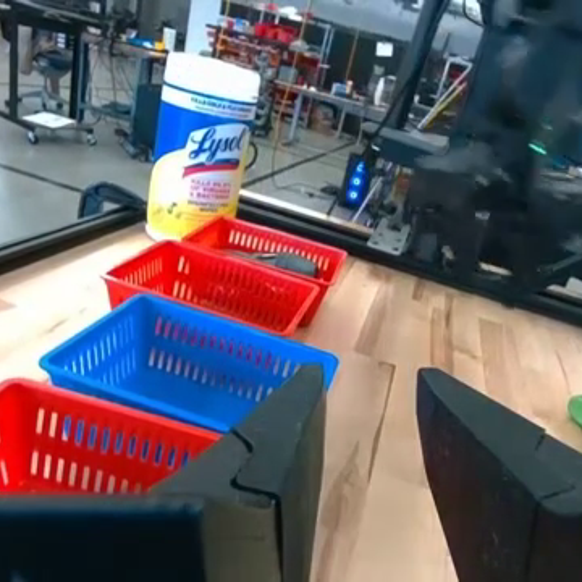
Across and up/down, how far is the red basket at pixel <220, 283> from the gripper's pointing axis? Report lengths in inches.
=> Shift 4.3 in left and 4.0 in down.
